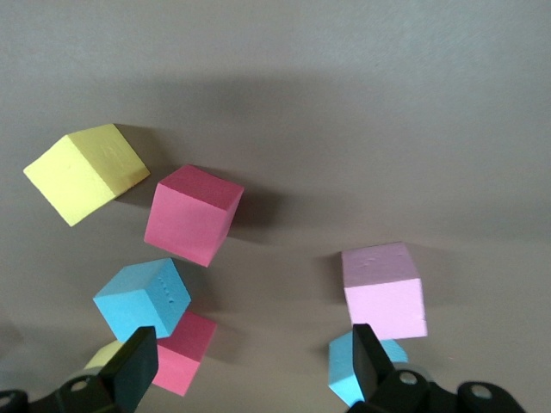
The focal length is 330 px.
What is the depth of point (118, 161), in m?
0.300
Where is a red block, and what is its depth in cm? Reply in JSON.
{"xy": [182, 350], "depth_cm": 35.1}
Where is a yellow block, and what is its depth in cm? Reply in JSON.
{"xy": [90, 167], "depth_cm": 26.8}
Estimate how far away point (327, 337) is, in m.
0.377
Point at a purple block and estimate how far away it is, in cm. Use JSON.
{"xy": [383, 288], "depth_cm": 27.3}
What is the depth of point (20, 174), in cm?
35.1
